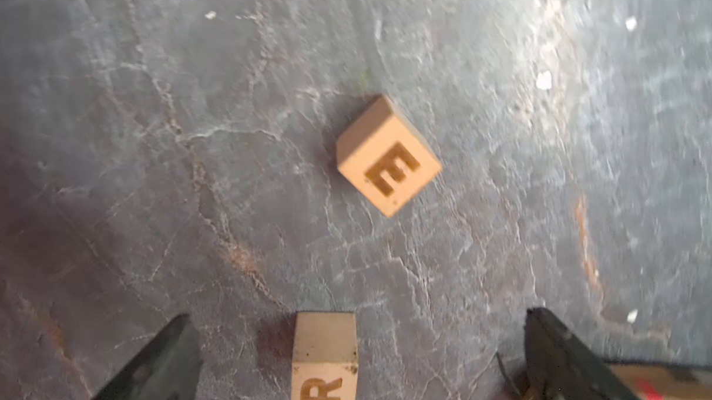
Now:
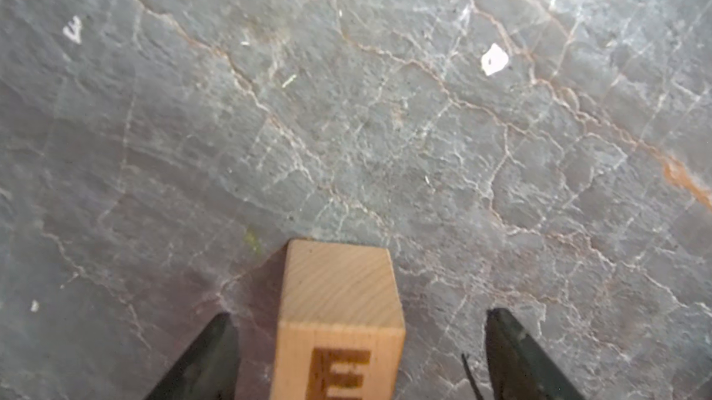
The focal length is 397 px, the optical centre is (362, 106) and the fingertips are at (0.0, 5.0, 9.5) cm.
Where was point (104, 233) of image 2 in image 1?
[292, 7]
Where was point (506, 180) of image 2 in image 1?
[505, 149]
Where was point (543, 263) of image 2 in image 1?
[489, 213]
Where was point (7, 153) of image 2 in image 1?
out of view
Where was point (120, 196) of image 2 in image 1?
out of view
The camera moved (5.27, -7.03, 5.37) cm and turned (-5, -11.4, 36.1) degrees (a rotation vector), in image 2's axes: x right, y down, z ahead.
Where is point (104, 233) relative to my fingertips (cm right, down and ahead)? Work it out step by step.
Match in image 1: (292, 7)
Lens distortion: small
Corrected for the turn = (292, 7) rotated by (5, 11.4, -36.1) degrees = (311, 11)
Disparity in y = 11 - 233 = -222 px
Pixels from centre = 11 - 106 = -95 px
Depth = (focal length * move down - pixels from centre * move ahead) / disparity = (397 * (-7.03) - (-95) * 5.37) / (-222) = (-2790.91 - (-510.15)) / (-222) = -2280.76 / (-222) = 10.3 cm
Right of the camera ~ -6.7 cm
Down from the camera ~ 3.1 cm
Offset = (right, down, depth) - fingertips = (-6.7, 3.1, 10.3) - (0.0, 5.0, 9.5) = (-6.7, -1.9, 0.8) cm
If I closed now, would that point be between the fingertips? no
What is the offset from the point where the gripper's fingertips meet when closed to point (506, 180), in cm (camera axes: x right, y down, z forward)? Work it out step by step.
Match in image 1: (505, 149)
Lens distortion: small
Corrected for the turn = (505, 149) rotated by (5, 11.4, -36.1) degrees = (585, -9)
Disparity in y = -9 - 180 = -189 px
Pixels from centre = -9 - 106 = -115 px
Depth = (focal length * move down - pixels from centre * move ahead) / disparity = (397 * (-7.03) - (-115) * 5.37) / (-189) = (-2790.91 - (-617.55)) / (-189) = -2173.36 / (-189) = 11.5 cm
Right of the camera = (x - centre x) * depth / focal length = (506 - 362) * 11.5 / 397 = 4.2 cm
Down from the camera = (y - centre y) * depth / focal length = (180 - 106) * 11.5 / 397 = 2.1 cm
Offset = (right, down, depth) - fingertips = (4.2, 2.1, 11.5) - (0.0, 5.0, 9.5) = (4.2, -2.9, 2.0) cm
If I closed now, would that point be between the fingertips? no
